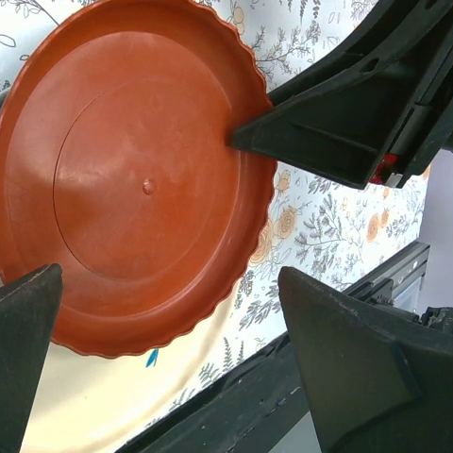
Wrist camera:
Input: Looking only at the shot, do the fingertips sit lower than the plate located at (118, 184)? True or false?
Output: true
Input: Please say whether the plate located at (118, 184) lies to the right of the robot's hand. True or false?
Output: false
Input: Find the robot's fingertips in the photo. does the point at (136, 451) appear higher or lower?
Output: lower
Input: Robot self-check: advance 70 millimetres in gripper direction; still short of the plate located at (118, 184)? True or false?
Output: false
